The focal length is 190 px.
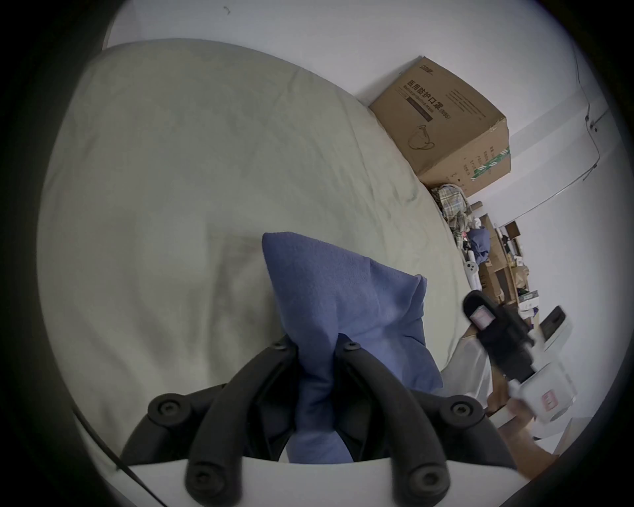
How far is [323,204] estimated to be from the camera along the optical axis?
0.29m

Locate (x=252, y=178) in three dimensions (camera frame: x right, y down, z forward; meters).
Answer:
(-0.088, -0.103, 0.232)

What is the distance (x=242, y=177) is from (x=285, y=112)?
24.6 centimetres

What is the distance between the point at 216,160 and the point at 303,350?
0.25 m

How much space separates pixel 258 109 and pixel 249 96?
5.8 centimetres

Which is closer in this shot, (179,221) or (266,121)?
(179,221)

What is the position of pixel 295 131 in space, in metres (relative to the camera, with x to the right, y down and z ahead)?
(-0.045, -0.248, 0.327)

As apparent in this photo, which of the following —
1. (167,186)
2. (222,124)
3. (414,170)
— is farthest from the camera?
(414,170)

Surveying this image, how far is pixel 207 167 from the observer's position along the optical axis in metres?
0.20

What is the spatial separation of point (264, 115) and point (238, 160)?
0.518 feet

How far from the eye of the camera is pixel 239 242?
0.633 ft

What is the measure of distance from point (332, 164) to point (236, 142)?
191 mm

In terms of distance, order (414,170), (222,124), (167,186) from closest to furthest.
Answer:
(167,186) < (222,124) < (414,170)

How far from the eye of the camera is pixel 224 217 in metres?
0.19

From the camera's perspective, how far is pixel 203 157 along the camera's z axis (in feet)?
0.65

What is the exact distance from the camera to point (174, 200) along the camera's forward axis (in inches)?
6.41

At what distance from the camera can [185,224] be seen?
16.4 centimetres

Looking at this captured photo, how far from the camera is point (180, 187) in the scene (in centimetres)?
17.1

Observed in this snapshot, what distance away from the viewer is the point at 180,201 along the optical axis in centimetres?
16.7

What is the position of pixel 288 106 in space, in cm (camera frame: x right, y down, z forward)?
(-7.0, -35.6, 35.6)

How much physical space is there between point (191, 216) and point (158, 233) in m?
0.04

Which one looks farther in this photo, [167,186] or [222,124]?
[222,124]

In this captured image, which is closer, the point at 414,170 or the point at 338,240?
the point at 338,240
